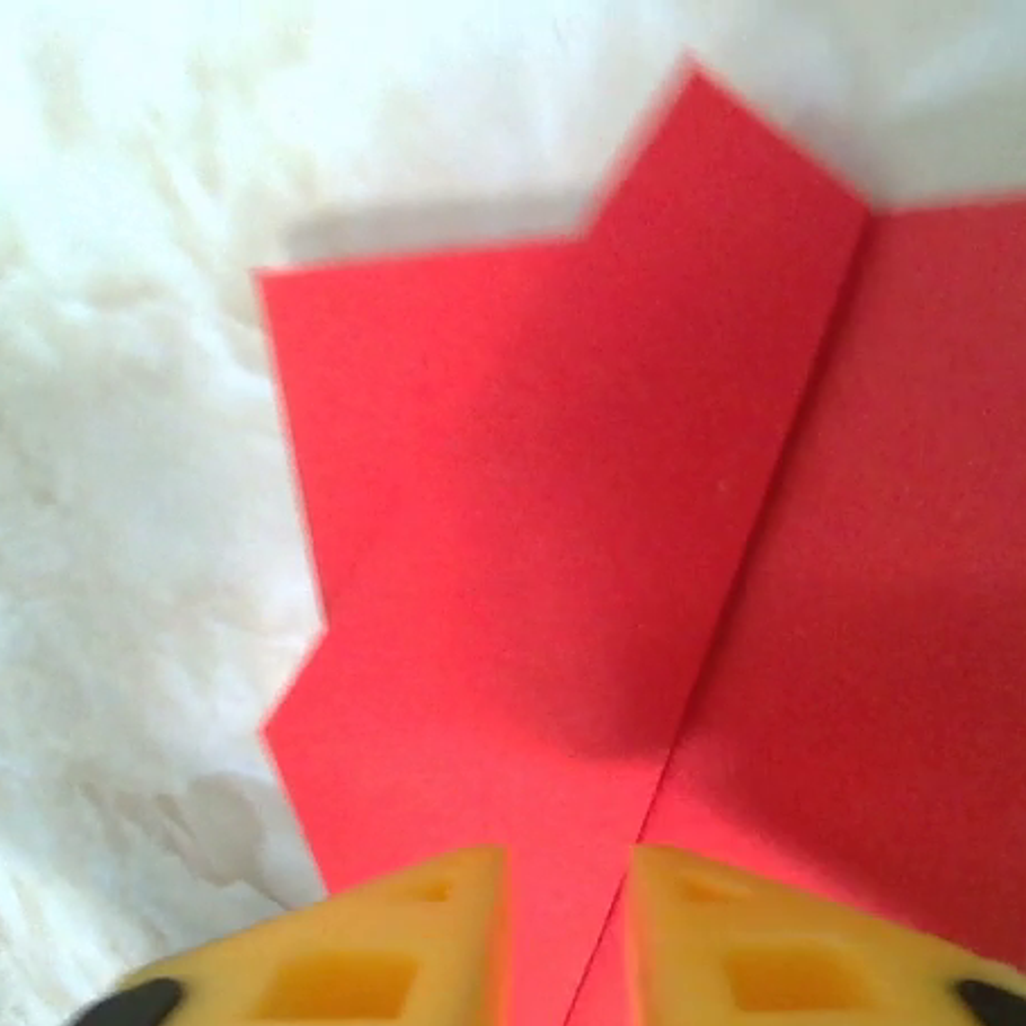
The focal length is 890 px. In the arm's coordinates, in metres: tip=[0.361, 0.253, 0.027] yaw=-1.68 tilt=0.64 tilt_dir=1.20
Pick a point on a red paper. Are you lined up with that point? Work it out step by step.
Red paper: pixel (864, 754)
Spot straight below the gripper: (655, 810)
Offset right in the picture ≈ 0.024 m
Offset up in the picture ≈ 0.015 m
Picture right, in the arm's axes = (cos(yaw), sin(yaw)) = (cos(-1.68), sin(-1.68)) = (-0.109, -0.994)
Picture up, in the arm's axes = (-sin(yaw), cos(yaw)) = (0.994, -0.109)
Move = offset right × picture right + offset up × picture up = 0.024 × (-0.109, -0.994) + 0.015 × (0.994, -0.109) = (0.012, -0.025) m
Target = tip + move = (0.361, 0.253) + (0.012, -0.025) = (0.373, 0.228) m
Distance to move = √(0.012² + (-0.025)²) = 0.028 m
Lined up (within 0.02 m)? 0.028 ≥ 0.02, so no
